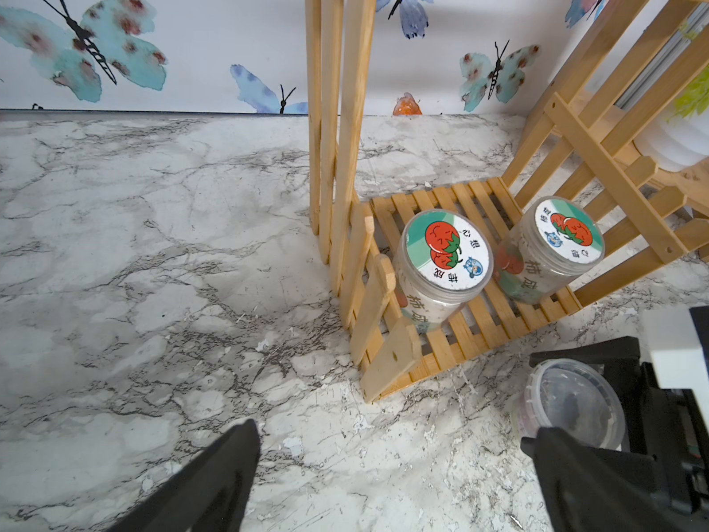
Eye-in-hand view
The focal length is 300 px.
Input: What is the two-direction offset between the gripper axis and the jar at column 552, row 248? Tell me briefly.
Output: Go 148 millimeters to the right and 21 millimeters down.
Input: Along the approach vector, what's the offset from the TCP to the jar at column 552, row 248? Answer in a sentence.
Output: The along-axis distance from the fingertips to the jar at column 552, row 248 works out to 197 millimeters.
